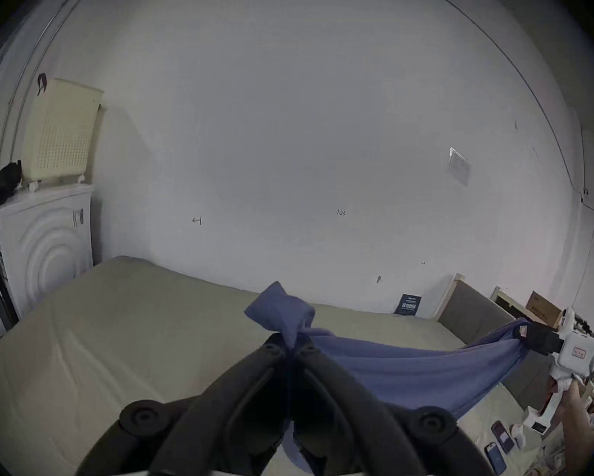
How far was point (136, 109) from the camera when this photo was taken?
676mm

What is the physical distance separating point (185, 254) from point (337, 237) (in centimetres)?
73.9

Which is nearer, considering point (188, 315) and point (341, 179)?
point (188, 315)

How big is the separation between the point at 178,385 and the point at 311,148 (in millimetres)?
957

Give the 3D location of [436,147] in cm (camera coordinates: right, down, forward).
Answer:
(76.9, -51.0, 89.7)

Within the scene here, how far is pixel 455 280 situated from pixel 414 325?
43.9 centimetres

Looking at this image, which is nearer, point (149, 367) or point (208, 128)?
point (149, 367)

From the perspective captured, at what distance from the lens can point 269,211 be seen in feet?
2.940

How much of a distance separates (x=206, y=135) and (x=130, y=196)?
494mm

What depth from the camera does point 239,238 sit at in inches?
35.80

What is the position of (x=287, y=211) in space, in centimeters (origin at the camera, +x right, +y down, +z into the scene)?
(-4.3, -11.8, 90.5)

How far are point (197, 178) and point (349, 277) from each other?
0.878 m

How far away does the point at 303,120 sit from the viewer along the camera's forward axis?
0.807m

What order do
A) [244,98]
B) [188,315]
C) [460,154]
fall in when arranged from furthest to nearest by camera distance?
[460,154], [244,98], [188,315]

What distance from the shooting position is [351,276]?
1.027m

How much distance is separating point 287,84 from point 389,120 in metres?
0.509

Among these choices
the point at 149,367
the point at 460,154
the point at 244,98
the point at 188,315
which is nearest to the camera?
the point at 149,367

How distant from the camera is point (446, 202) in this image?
98.9 centimetres

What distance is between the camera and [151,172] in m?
0.778

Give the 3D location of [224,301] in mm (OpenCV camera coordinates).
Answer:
(-303, 261, 793)

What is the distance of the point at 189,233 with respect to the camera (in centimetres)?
87.4

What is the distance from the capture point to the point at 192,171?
31.77 inches

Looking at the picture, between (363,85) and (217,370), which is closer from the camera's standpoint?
(217,370)
